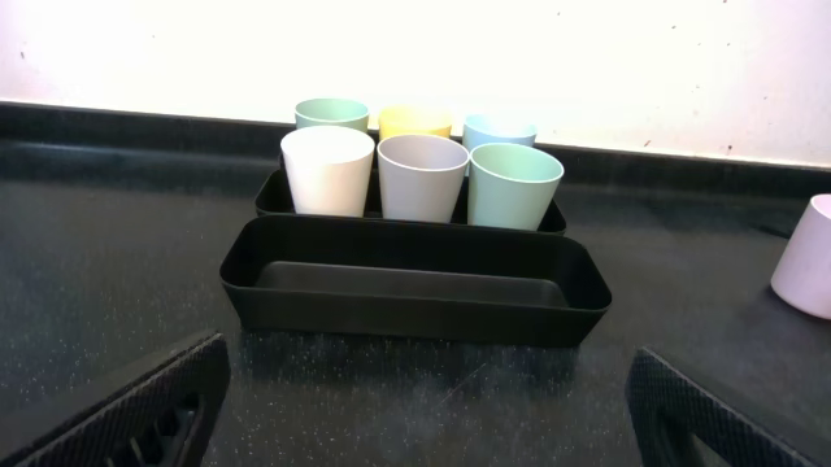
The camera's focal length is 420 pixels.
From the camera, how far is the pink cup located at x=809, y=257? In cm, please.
Roughly 33.5 centimetres from the viewpoint.
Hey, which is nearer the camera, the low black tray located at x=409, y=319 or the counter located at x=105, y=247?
Going with the low black tray.
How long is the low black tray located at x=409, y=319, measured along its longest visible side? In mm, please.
It's 260 millimetres long.
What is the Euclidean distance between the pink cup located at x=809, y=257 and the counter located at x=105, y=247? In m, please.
Around 0.576 metres.
